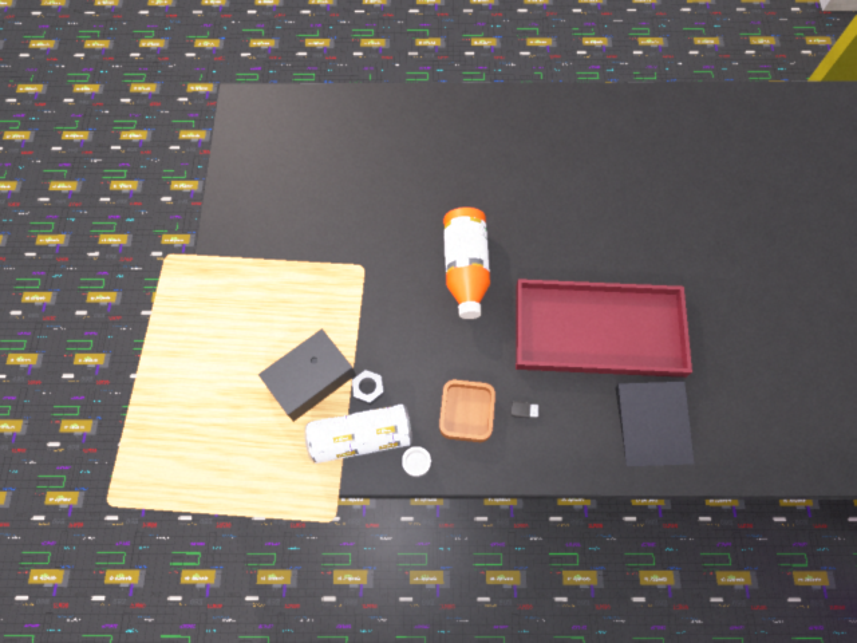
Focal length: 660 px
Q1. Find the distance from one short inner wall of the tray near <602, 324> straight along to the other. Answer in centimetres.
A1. 22.4

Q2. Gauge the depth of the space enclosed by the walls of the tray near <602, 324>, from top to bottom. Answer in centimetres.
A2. 1.8

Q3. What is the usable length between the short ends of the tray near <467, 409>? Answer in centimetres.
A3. 6.6

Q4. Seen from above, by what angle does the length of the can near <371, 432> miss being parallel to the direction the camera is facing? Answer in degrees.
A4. 80

